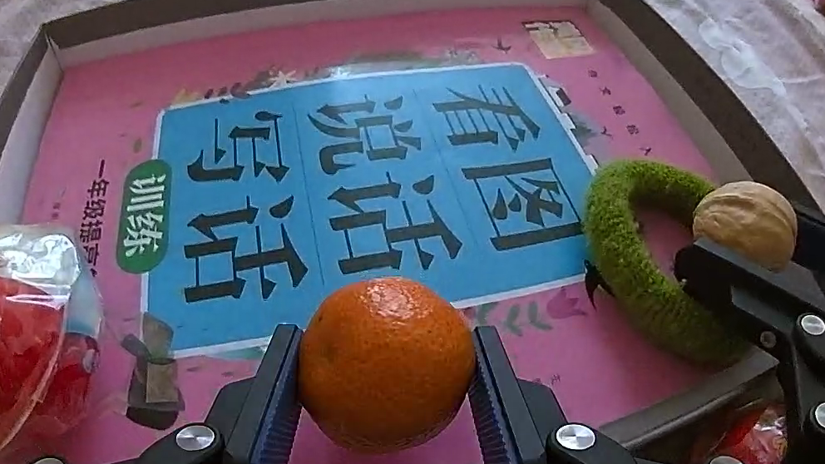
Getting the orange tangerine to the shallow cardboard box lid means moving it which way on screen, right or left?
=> right
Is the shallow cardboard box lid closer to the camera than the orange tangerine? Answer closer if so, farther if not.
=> farther
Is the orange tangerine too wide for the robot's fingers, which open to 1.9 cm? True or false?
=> true
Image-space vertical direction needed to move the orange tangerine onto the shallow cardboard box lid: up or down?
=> up
